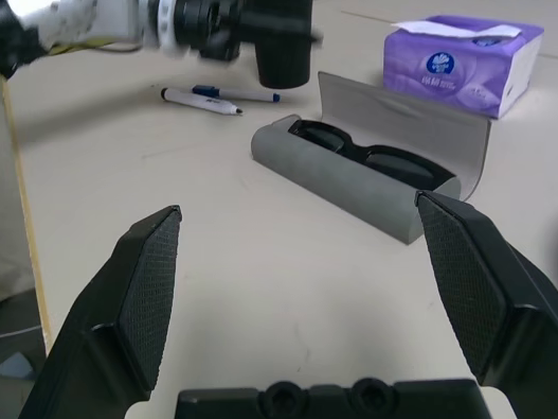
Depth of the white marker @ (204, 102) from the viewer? 0.451 m
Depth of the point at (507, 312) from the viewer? 0.081 m
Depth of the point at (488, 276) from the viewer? 0.088 m
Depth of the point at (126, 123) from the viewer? 0.436 m
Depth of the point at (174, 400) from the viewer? 0.181 m
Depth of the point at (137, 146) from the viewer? 0.390 m
